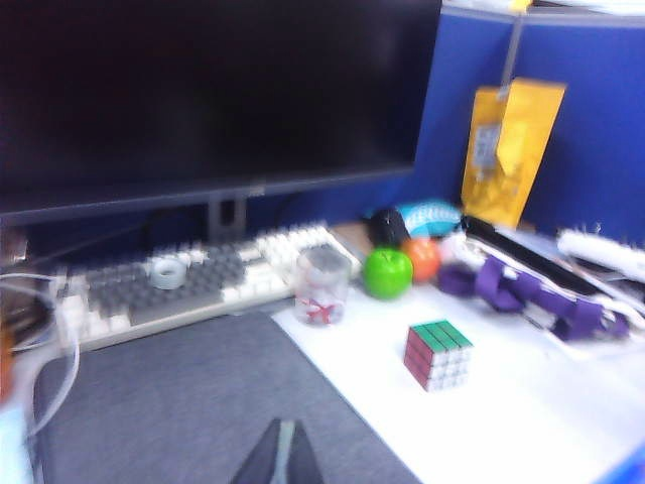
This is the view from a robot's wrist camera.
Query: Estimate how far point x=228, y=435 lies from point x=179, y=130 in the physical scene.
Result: Around 344 mm, point to point.
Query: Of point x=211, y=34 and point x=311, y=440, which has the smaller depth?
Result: Point x=311, y=440 is the nearer one.
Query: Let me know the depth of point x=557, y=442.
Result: 483 mm or so.
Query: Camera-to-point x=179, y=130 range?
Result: I'd say 545 mm.
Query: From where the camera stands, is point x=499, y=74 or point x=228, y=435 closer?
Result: Point x=228, y=435 is closer to the camera.
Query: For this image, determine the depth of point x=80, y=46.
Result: About 454 mm from the camera.
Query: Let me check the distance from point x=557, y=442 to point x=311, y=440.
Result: Estimated: 262 mm.
